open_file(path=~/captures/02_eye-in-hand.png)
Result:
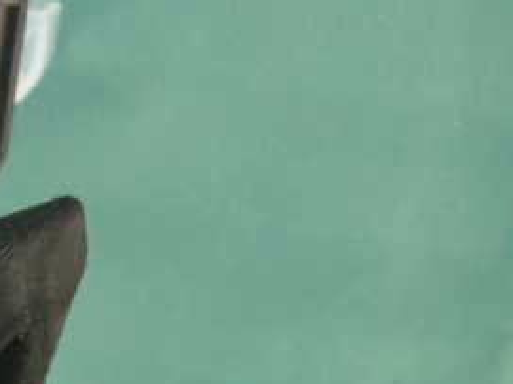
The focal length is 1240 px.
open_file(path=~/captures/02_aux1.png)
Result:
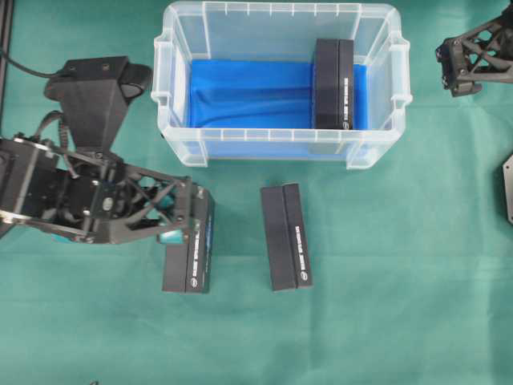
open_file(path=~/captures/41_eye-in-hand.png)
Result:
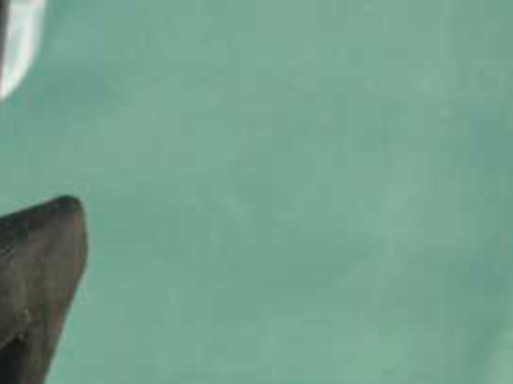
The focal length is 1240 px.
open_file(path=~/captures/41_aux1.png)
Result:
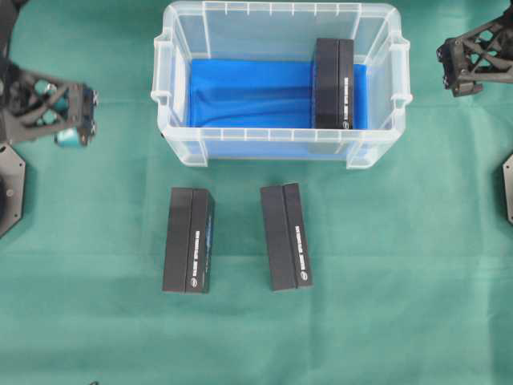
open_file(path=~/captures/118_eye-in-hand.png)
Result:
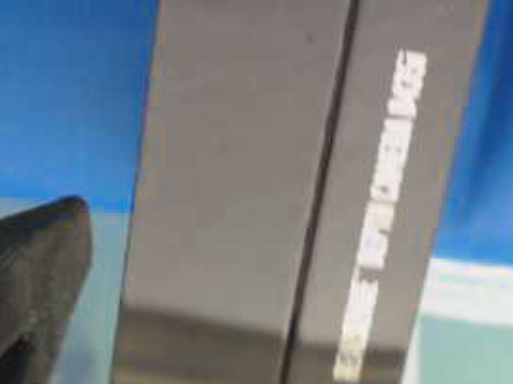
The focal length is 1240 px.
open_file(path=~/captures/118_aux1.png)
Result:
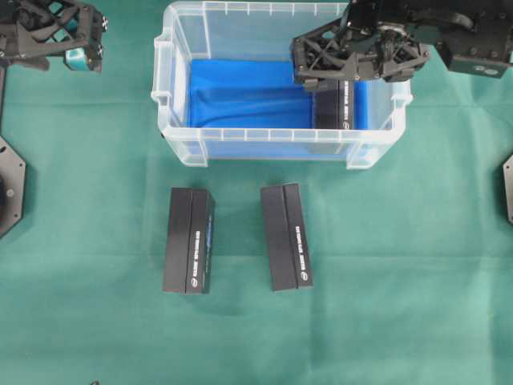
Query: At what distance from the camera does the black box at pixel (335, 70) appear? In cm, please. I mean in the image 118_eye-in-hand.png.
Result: That's 20.5 cm.
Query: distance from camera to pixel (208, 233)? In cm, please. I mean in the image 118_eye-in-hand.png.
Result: Estimated at 22.0 cm.
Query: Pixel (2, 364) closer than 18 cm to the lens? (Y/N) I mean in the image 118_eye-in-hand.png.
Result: Y
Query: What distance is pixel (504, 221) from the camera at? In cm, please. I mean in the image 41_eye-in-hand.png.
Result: Roughly 38.3 cm.
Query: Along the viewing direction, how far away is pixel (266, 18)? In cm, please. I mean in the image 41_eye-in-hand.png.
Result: I'd estimate 36.4 cm.
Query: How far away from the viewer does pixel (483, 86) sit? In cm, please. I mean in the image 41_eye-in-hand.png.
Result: Looks like 36.6 cm.
